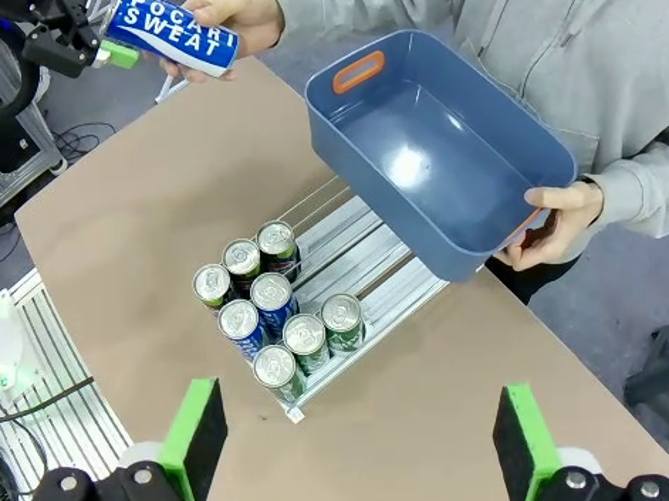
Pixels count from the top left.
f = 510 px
Quick one: depth of the spot at pixel [370, 399]? Round it.
0.71 m
Camera-to-dispenser at pixel [364, 270] range? Round it.
0.79 m
Between the dispenser at pixel [364, 270] and the spot at pixel [117, 402], how far is it? Round it.
0.44 m
